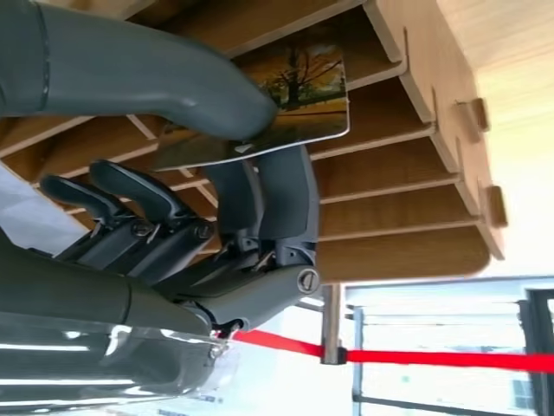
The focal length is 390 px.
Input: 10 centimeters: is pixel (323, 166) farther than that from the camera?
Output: yes
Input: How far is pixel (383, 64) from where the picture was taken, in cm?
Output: Roughly 14 centimeters.
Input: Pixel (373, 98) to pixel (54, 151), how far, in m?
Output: I'd say 0.20 meters.
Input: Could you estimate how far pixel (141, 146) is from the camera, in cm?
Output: Looks like 20 centimeters.
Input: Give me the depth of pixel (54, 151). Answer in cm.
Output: Somewhere near 25 centimeters.
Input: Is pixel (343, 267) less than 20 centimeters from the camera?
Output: no
